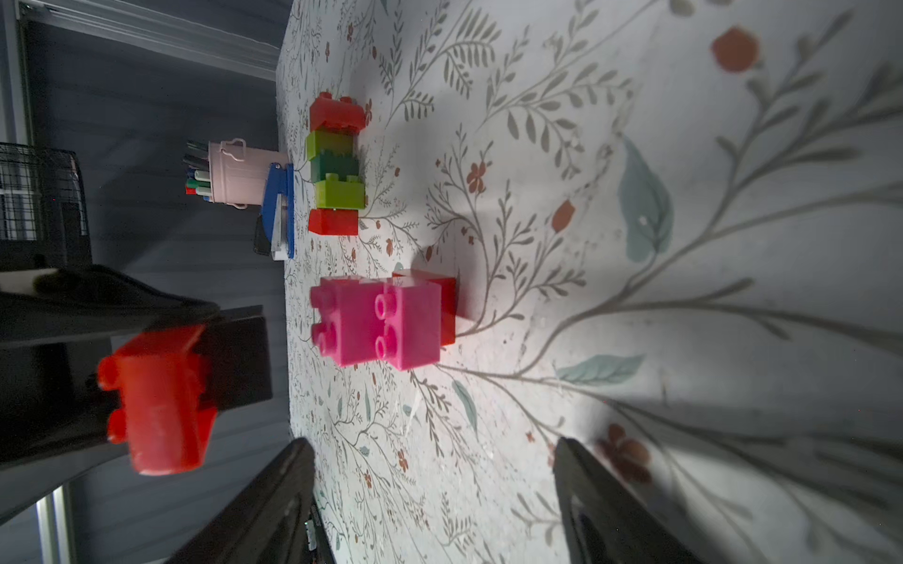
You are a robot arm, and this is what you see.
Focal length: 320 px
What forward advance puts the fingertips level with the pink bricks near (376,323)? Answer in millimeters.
About 49 mm.
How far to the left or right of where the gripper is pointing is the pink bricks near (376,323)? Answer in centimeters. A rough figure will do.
Left: 3 cm.
